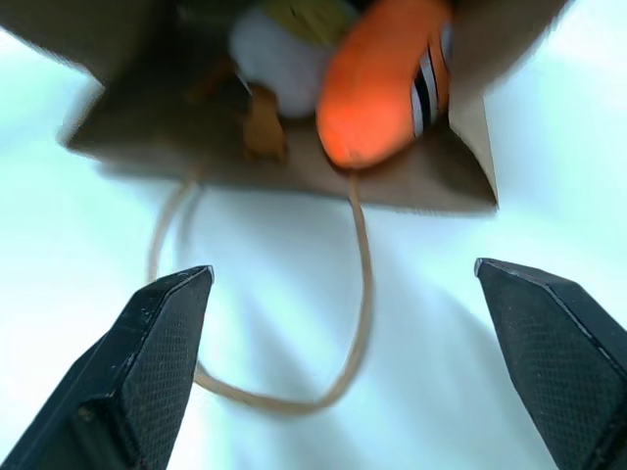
> Give me the depth of the white plush toy at (279, 55).
About 17.4 centimetres.
> How far off is the orange carrot at (377, 82) from whoever took this picture?
About 15.9 centimetres.
> Is pixel (536, 340) less than 13 centimetres away from where the picture was taken?
Yes.
> How far is the paper bag at (411, 186) from where the picture was taken?
About 17.4 centimetres.
> How far is pixel (159, 437) from where the picture was taken?
About 6.7 centimetres.
